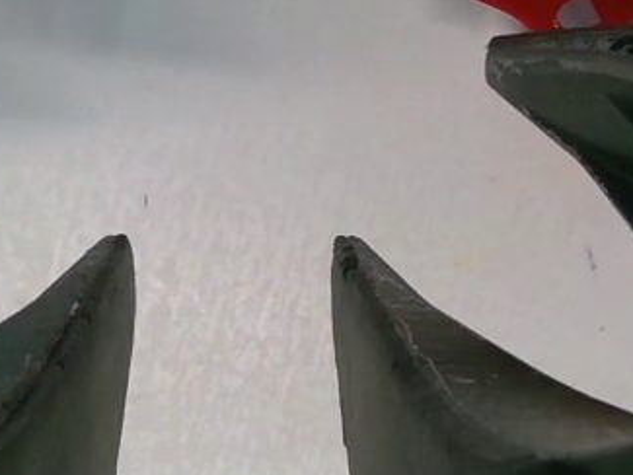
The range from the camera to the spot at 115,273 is 0.125 m.
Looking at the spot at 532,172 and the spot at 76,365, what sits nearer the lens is the spot at 76,365.
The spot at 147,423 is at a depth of 0.209 m.
